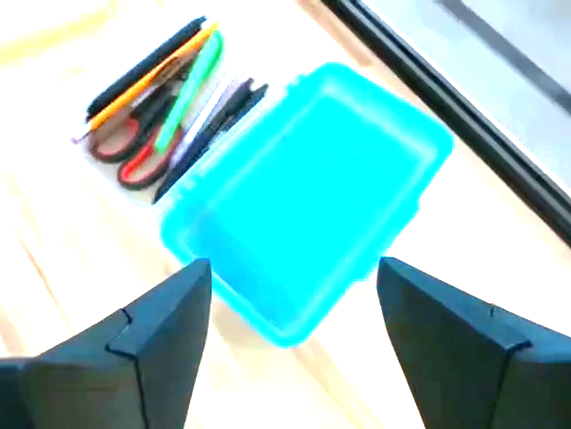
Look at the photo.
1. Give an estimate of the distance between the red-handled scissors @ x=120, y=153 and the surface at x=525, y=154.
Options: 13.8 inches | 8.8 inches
13.8 inches
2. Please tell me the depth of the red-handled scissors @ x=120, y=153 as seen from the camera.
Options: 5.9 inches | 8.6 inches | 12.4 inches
12.4 inches
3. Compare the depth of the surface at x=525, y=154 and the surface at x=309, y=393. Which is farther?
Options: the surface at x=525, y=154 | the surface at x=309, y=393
the surface at x=525, y=154
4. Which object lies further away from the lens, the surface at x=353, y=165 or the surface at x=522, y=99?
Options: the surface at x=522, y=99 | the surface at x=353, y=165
the surface at x=522, y=99
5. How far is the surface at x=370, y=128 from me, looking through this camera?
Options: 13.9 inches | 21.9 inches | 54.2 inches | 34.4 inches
13.9 inches
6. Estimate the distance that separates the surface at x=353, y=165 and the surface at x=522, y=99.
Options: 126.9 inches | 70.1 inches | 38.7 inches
38.7 inches
